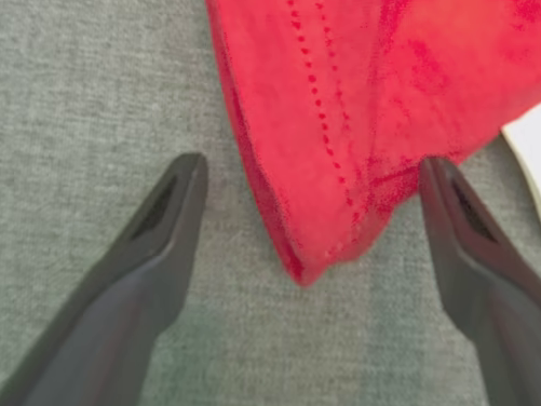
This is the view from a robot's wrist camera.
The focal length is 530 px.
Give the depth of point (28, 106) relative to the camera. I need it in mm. 105 mm
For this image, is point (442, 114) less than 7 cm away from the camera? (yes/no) No
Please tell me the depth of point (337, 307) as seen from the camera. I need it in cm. 11.3 cm
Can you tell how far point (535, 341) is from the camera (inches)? 2.7 in
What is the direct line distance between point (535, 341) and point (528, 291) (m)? 0.008 m
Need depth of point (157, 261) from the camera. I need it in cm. 8.1 cm
